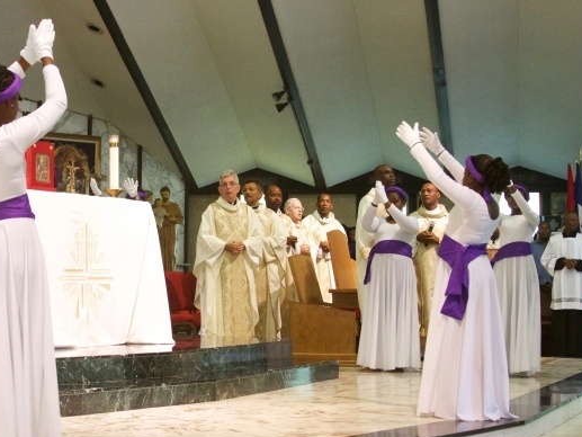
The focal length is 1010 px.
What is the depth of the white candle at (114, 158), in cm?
713.9
